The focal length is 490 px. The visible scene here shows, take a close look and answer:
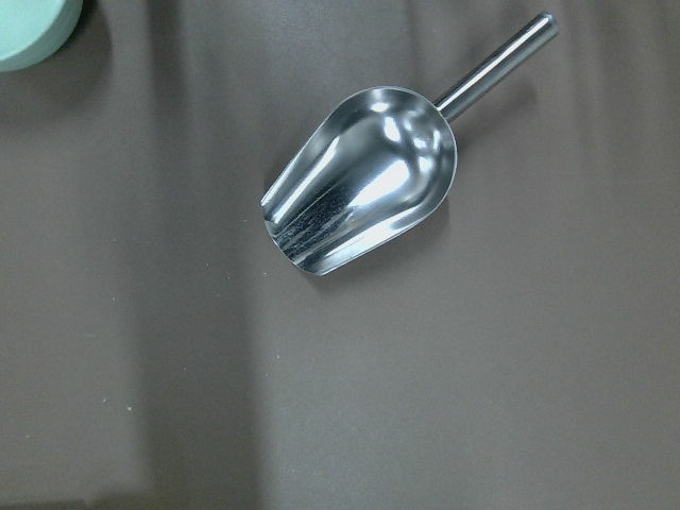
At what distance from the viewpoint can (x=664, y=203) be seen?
1.213ft

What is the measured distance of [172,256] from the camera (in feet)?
1.204

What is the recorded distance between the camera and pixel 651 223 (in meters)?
0.369

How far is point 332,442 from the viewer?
1.205 feet

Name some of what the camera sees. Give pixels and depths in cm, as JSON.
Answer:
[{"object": "metal scoop", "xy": [361, 180], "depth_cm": 34.2}]

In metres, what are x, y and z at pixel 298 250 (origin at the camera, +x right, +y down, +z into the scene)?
(-0.031, -0.002, 0.354)

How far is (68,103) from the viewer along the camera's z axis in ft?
1.204

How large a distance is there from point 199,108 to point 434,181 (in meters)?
0.182

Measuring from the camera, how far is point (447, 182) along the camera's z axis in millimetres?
329

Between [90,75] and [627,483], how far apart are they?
1.662ft

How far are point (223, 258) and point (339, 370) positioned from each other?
0.395ft

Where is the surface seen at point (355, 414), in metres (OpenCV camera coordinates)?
(0.011, 0.121, 0.367)

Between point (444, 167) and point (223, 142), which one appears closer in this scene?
point (444, 167)

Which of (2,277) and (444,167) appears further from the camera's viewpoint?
(2,277)

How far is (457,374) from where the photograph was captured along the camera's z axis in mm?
368

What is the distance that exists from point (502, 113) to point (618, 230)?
0.408ft

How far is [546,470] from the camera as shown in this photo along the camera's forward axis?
36.8cm
